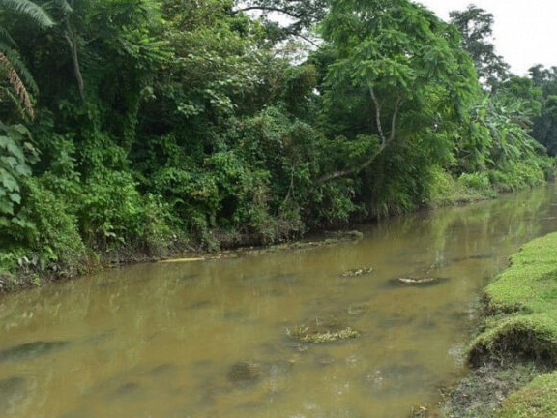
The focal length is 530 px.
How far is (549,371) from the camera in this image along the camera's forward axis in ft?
14.6

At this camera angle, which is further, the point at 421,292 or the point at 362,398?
the point at 421,292

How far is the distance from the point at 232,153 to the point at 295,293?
5.49 metres

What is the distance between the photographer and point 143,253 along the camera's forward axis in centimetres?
1143

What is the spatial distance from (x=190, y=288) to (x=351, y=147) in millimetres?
7672

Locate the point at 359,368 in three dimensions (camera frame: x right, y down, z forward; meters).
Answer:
(0.81, 1.60, 5.26)

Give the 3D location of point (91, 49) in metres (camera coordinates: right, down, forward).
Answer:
(-4.05, -3.45, 11.60)

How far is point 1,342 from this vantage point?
6700 millimetres

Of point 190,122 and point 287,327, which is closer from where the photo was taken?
point 287,327

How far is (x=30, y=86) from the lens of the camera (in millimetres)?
10686

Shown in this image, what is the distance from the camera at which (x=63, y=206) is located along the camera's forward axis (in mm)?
9808

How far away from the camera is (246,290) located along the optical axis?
29.4 ft

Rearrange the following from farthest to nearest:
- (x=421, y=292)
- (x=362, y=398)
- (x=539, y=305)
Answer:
(x=421, y=292) → (x=539, y=305) → (x=362, y=398)

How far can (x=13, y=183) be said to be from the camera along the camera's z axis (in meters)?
8.83

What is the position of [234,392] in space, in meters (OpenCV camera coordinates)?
(-0.40, 1.69, 4.88)

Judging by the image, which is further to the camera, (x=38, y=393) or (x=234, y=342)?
(x=234, y=342)

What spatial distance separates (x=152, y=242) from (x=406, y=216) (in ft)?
37.2

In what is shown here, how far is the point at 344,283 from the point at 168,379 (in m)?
4.44

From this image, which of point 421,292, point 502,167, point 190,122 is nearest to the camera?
point 421,292

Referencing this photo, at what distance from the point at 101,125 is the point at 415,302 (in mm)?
8033

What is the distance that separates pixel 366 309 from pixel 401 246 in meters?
5.74

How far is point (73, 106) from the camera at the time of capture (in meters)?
11.1

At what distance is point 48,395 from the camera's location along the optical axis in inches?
199
